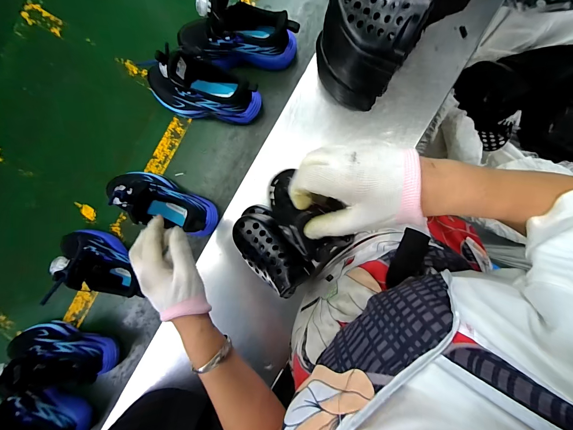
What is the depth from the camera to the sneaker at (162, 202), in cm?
46.1
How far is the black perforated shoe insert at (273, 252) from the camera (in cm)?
38.7
